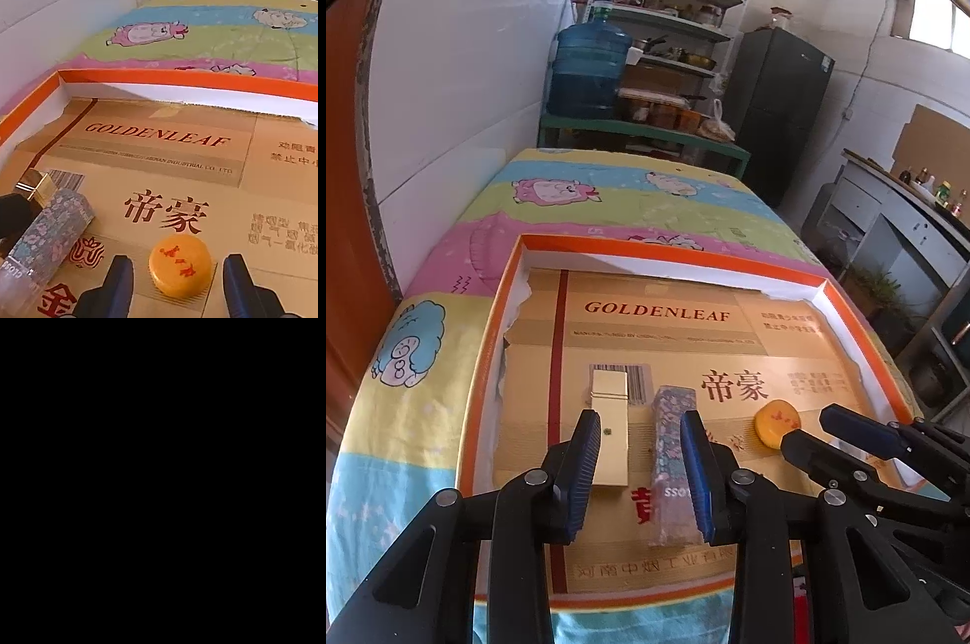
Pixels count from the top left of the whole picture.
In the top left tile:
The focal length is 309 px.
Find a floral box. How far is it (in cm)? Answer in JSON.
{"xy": [48, 238], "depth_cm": 14.6}
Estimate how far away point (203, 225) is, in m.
0.163
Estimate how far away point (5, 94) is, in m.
0.319
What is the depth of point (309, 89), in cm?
20.5
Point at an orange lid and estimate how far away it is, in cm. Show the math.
Location: (182, 266)
Opposite edges: (166, 237), (196, 296)
Span in pixels = √((196 - 166)² + (296 - 237)²) = 66 px
Real span ≈ 3.1 cm
Distance from the camera = focal length × real span / span in pixels = 309 × 3.1 / 66 = 14.5 cm
